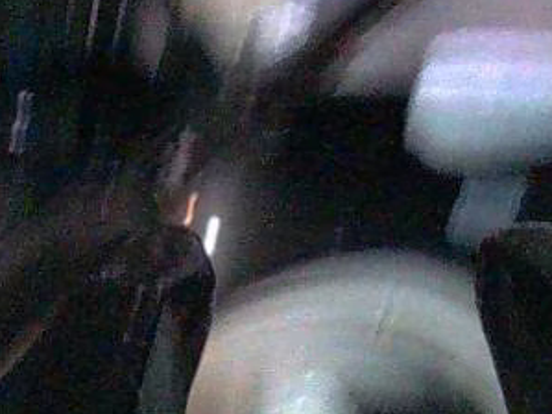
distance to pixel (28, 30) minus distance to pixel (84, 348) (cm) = 36.4
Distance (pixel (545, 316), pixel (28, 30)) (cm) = 41.3
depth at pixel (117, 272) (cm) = 8.5
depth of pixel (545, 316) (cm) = 8.0
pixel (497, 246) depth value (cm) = 9.4
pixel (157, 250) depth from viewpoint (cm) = 9.0
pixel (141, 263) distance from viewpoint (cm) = 8.6
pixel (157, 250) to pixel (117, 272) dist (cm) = 0.7
